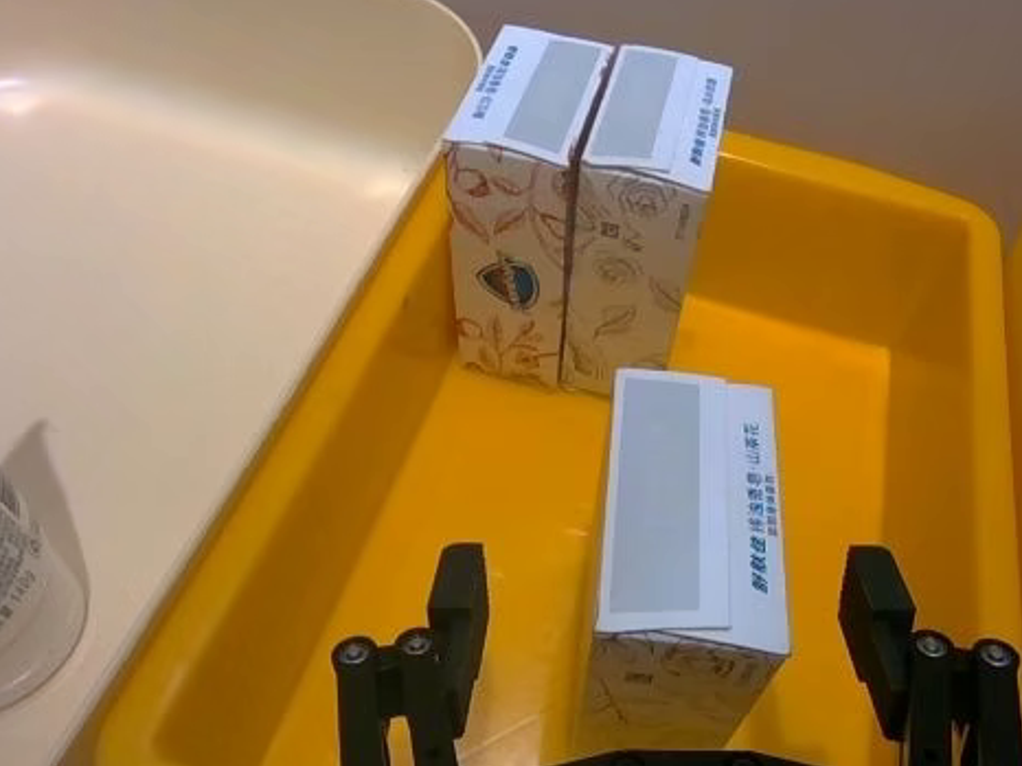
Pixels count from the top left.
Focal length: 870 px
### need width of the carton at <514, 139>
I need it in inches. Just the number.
1.4

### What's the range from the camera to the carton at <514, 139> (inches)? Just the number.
9.0

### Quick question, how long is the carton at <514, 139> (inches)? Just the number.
4.3

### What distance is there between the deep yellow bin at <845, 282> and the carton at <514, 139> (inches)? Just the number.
5.7

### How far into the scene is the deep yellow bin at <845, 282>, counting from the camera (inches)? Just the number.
12.5

